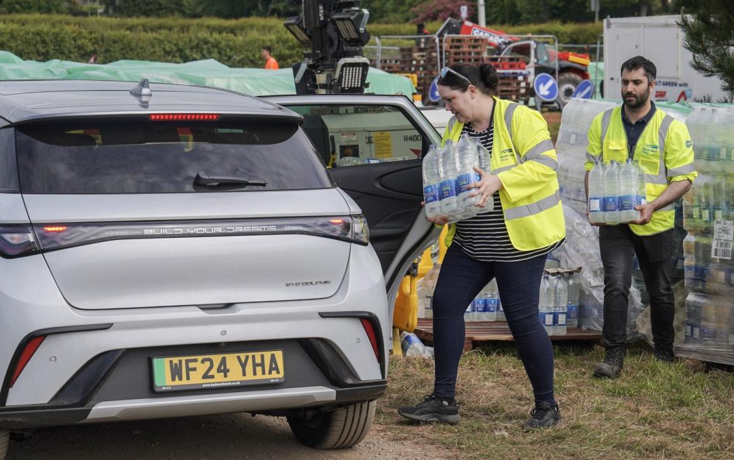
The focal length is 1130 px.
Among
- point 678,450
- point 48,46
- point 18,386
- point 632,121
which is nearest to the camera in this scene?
point 18,386

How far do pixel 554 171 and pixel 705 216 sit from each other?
180cm

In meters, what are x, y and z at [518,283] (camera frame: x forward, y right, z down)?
(5.55, 0.75, 0.26)

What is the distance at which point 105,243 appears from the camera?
416cm

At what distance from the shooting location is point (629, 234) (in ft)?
22.5

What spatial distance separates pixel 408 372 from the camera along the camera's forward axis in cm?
690

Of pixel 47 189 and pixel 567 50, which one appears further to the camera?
pixel 567 50

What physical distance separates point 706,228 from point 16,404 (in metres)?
4.38

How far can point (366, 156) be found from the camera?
22.4 feet

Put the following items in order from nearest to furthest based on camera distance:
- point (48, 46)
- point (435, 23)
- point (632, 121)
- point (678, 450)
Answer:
point (678, 450)
point (632, 121)
point (48, 46)
point (435, 23)

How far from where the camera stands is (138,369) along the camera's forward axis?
421 centimetres

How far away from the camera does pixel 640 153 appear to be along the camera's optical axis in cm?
672

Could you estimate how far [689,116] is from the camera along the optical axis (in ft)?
23.1

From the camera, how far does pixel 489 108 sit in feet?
18.2

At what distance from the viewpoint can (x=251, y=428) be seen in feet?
18.4

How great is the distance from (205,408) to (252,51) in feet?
144

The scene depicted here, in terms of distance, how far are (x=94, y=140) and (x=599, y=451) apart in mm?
2718

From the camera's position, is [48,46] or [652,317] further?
[48,46]

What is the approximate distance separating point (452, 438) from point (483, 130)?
4.99ft

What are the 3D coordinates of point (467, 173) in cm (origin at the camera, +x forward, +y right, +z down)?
(531, 47, -26)

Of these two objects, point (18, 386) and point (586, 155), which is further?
point (586, 155)

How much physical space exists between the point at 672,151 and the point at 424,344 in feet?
7.09

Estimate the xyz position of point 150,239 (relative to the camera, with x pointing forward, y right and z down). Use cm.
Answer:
(422, -81, 4)
